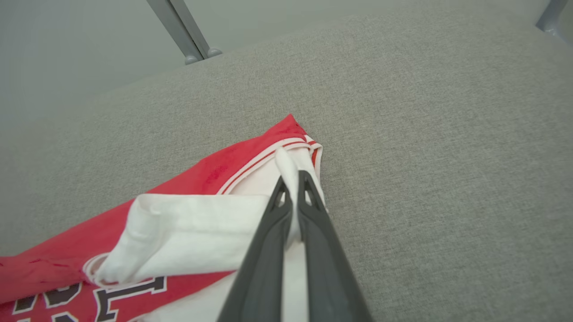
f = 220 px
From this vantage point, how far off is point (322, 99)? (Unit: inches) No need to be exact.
Depth: 9 in.
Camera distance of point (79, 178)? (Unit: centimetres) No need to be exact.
Estimated at 24 cm.
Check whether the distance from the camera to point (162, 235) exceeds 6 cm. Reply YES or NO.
YES
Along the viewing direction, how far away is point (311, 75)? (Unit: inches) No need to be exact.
10 in from the camera.
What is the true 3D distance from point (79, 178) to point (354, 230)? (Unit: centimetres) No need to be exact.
roughly 29 cm
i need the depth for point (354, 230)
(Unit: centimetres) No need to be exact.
Looks like 15 cm.
